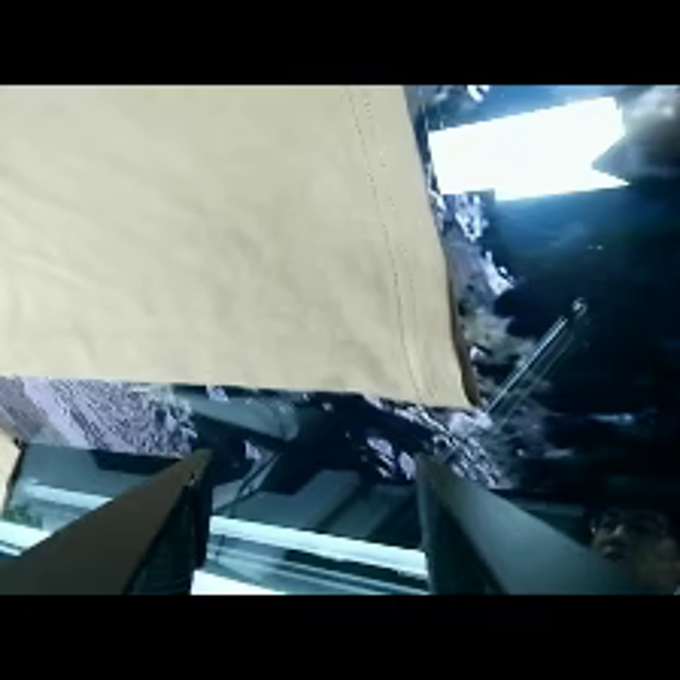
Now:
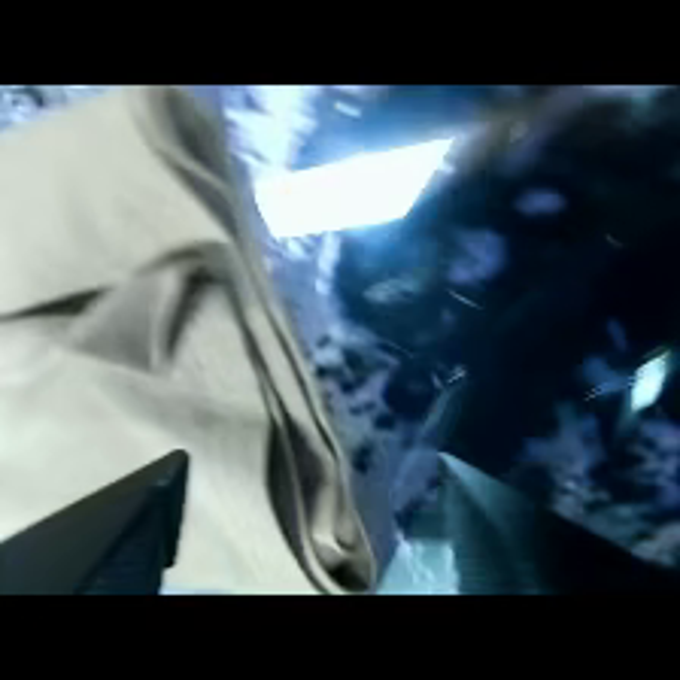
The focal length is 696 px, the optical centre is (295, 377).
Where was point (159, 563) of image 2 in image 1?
on the gripper
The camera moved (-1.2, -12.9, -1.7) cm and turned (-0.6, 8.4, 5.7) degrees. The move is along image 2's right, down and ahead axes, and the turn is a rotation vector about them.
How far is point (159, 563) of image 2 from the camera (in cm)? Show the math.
Same point in image 1: it moves with the camera, so can't triangulate
Estimated depth ≈ 16.8 cm
